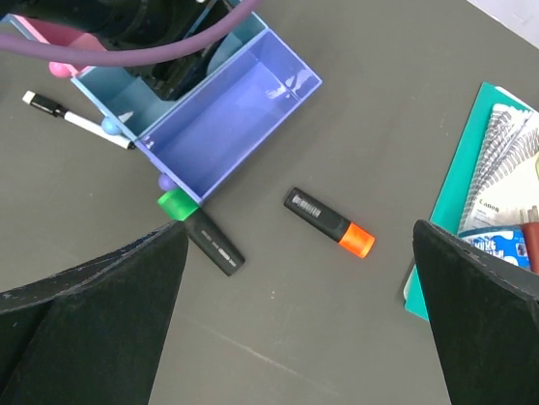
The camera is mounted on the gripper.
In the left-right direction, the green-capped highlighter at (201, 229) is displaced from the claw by 0.10 metres left.
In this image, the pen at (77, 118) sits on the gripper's left.
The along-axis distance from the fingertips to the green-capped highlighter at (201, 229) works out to 0.12 metres.
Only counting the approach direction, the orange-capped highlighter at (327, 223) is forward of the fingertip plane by 0.14 metres.
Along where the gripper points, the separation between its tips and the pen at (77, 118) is 0.21 metres.
